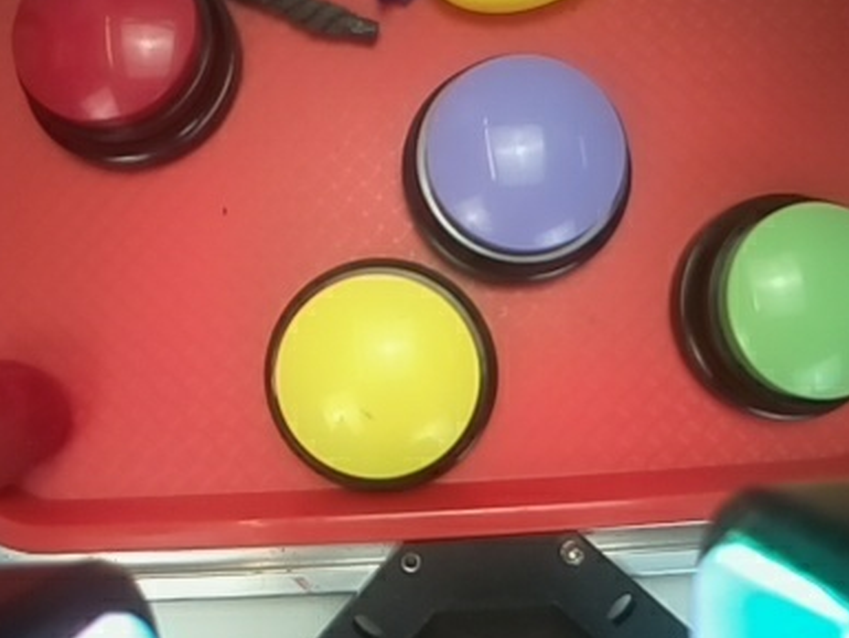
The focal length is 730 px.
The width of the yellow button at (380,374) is 8.4cm.
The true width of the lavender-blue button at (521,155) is 7.9cm.
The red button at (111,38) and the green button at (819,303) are 28.2cm apart.
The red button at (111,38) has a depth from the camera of 27.2cm.
